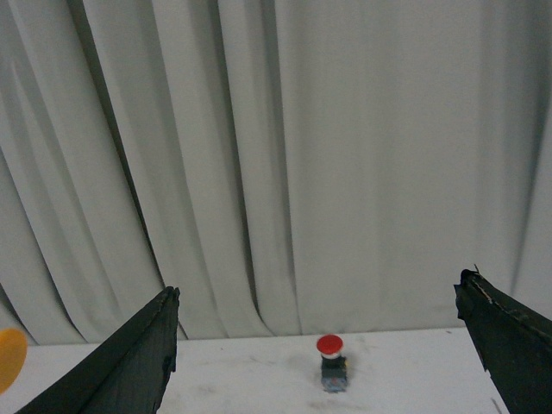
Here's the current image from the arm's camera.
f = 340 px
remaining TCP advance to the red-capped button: 10 inches
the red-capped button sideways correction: right: 3 inches
